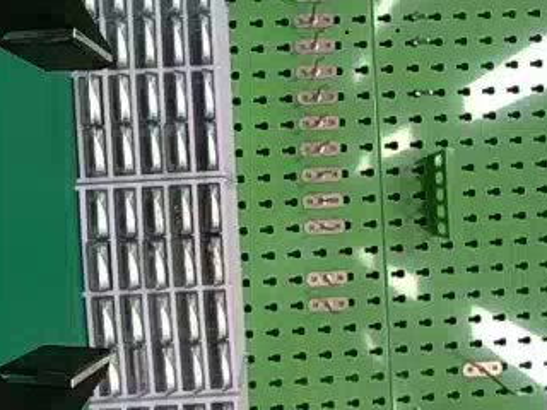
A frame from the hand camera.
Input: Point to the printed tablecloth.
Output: not visible
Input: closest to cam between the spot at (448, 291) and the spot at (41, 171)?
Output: the spot at (41, 171)
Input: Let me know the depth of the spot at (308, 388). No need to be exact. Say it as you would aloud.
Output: twenty-eight inches
